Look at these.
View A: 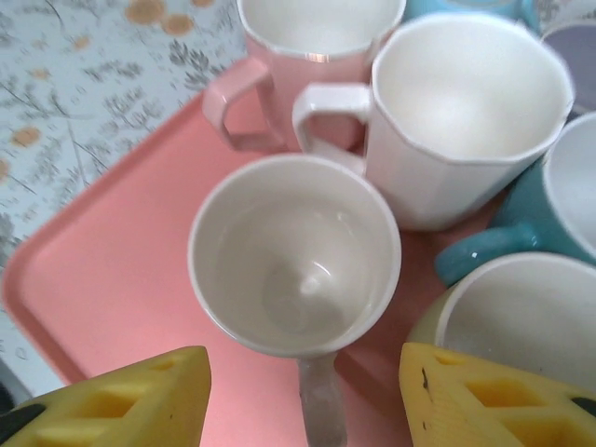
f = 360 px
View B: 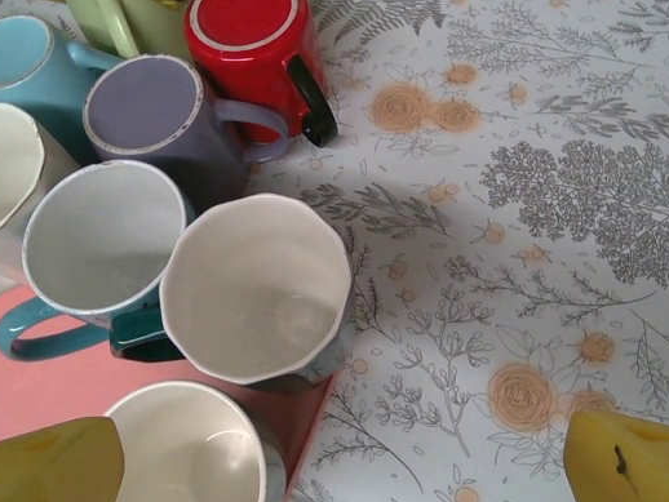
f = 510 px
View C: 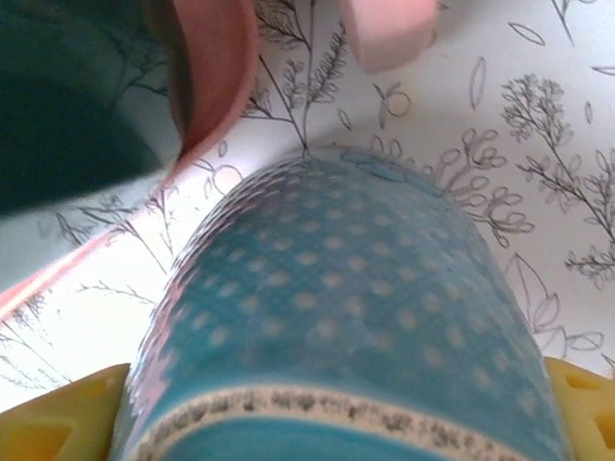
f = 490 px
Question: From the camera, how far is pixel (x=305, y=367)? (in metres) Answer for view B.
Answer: 0.206 metres

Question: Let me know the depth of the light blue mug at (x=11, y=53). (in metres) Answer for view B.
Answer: 0.296 metres

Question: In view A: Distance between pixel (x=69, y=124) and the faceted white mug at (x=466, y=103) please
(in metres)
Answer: 0.297 metres

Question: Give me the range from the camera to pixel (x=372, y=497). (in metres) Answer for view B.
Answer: 0.285 metres

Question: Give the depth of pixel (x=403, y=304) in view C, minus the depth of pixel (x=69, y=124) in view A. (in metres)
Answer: -0.228 metres

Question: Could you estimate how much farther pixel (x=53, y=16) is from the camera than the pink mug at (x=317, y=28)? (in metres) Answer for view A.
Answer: 0.132 metres

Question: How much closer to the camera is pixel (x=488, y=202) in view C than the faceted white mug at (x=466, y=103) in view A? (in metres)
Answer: 0.052 metres

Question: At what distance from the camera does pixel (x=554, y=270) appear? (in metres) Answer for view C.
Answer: 0.145 metres

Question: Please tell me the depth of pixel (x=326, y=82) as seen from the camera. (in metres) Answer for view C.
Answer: 0.138 metres

